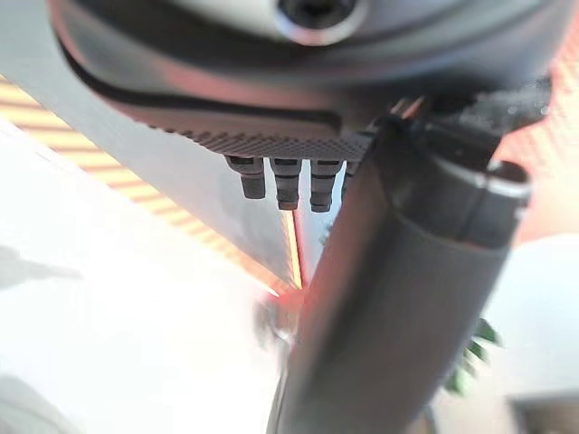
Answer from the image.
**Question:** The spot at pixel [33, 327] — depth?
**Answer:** ~0.414 m.

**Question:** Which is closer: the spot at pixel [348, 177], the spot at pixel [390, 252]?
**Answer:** The spot at pixel [390, 252].

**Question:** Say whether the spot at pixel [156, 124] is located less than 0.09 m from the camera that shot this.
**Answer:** Yes.

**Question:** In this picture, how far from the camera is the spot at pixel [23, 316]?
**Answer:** ~0.405 m.

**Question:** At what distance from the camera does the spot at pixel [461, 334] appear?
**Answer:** ~0.062 m.

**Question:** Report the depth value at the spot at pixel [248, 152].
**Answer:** ~0.085 m.

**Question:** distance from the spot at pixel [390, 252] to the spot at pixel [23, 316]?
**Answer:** ~0.572 m.

